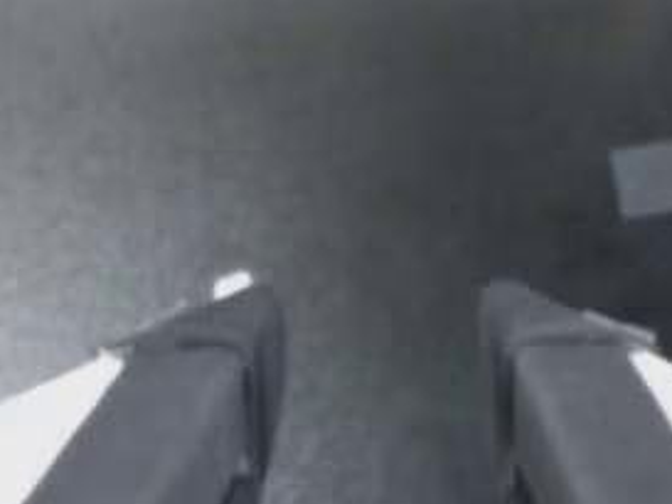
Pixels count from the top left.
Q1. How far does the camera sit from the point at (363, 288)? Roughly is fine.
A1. 15 in.

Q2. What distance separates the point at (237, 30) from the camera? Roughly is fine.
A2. 17 in.

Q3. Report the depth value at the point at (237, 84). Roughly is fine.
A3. 17 in.

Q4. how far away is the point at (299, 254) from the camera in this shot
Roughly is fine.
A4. 16 in.

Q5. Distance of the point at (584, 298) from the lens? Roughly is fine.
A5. 15 in.

